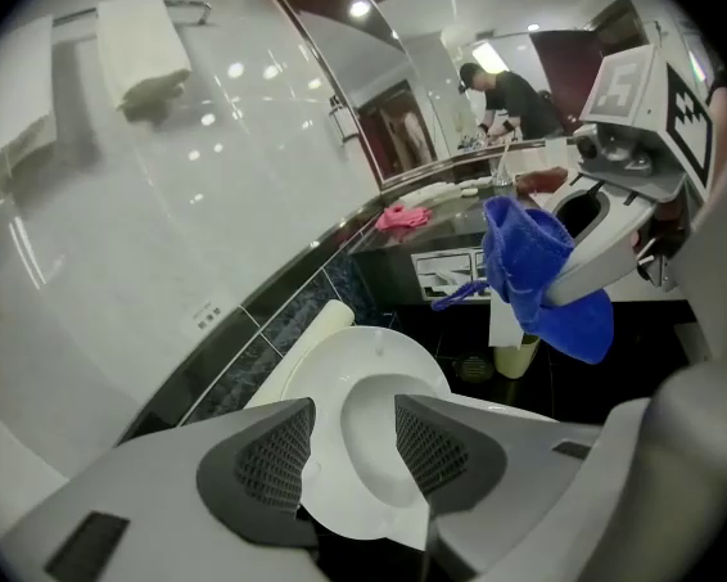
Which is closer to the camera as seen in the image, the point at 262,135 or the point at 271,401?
the point at 271,401

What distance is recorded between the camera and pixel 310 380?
198 millimetres

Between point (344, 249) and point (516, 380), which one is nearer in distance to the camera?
point (344, 249)

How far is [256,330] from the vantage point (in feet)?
1.115

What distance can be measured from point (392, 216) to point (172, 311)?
628 mm

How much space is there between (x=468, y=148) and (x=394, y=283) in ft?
2.416

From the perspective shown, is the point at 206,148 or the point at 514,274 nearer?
the point at 514,274

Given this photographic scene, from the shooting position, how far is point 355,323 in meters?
0.607

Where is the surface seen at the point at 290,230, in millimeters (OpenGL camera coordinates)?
(-164, 140, -420)

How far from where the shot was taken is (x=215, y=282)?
0.282 meters

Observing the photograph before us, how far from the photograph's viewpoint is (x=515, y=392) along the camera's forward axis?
71.5 cm

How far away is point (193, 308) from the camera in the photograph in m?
0.249

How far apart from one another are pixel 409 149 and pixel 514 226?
2.844 feet

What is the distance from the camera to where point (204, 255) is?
26.8 centimetres

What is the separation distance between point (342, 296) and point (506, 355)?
72.7 cm

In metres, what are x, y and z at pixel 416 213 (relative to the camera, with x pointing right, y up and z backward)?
(0.172, 0.249, -0.600)

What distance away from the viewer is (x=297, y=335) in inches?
16.60

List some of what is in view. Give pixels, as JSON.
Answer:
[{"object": "cloth", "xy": [533, 278]}, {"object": "toilet seat", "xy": [344, 497]}]
